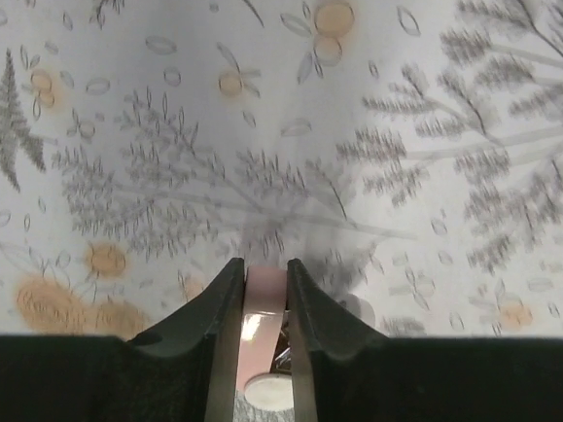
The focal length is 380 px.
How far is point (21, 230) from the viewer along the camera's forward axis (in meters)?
0.18

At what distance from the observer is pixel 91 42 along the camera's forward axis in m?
0.14

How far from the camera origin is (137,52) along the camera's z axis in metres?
0.14

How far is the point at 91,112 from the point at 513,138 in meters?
0.16

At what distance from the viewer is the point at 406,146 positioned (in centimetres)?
14.0

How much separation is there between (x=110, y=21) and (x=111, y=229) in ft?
0.29

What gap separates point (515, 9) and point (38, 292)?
0.24 metres

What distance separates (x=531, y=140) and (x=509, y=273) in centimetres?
5.6

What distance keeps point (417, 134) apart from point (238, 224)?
0.08 metres

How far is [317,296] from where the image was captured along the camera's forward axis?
103 millimetres

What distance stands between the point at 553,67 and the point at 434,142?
4.2cm

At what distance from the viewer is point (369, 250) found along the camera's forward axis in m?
0.16

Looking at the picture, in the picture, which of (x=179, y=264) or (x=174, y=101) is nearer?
(x=174, y=101)

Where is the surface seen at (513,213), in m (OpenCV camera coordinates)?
(0.089, 0.001, 0.145)

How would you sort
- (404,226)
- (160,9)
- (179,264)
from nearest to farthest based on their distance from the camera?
(160,9) → (404,226) → (179,264)

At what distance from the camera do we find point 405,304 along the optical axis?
16.9 cm

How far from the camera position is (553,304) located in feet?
0.52

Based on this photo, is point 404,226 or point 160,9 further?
point 404,226

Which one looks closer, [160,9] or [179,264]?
[160,9]

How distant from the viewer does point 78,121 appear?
15.4 centimetres

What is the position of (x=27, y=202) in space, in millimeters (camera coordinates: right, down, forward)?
(-120, -4, 175)

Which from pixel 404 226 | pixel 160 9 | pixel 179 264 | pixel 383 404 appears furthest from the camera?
pixel 179 264

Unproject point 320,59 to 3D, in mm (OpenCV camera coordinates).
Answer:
(13, -52, 132)
